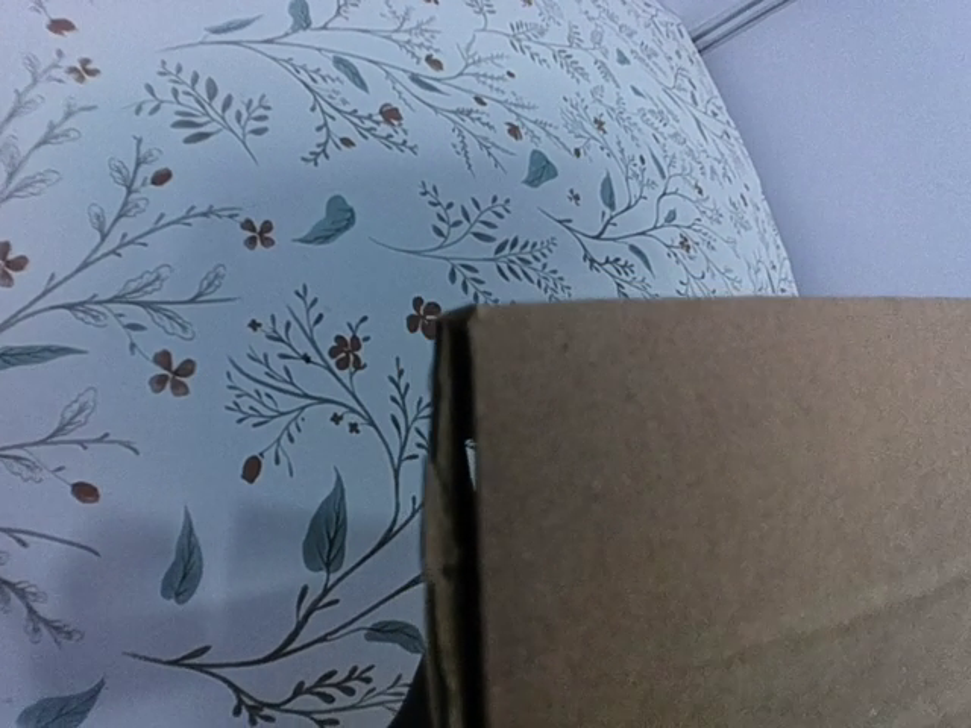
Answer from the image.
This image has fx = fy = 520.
Which half, bottom or top, does the cardboard at (713, 527) occupy after the frame is given a three-quarter turn anticlockwise? Answer in JSON. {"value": "bottom"}
Where should a robot be, right or left of the cardboard at (713, 527), to pull it away from the side edge of the picture it's nearest? Answer in JSON. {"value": "left"}
